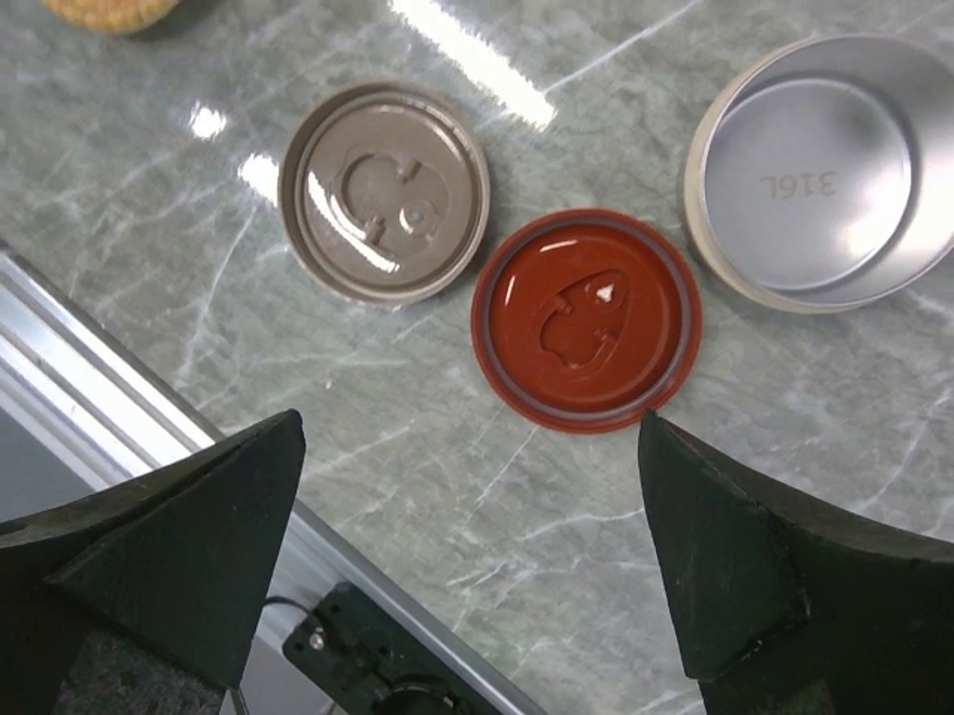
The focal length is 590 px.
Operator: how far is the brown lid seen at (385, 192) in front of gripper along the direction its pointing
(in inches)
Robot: That'd be 7.5 inches.
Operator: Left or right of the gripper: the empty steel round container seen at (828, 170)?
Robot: Right, as far as I can tell.
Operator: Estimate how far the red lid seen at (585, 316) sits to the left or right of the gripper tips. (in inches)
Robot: That's 2.2 inches to the right.
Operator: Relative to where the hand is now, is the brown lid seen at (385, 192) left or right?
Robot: Going by the photo, left.
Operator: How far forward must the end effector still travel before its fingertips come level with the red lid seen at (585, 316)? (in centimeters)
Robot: About 13.5 centimeters along the axis.
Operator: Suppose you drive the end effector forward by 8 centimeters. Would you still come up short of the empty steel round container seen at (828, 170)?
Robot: yes
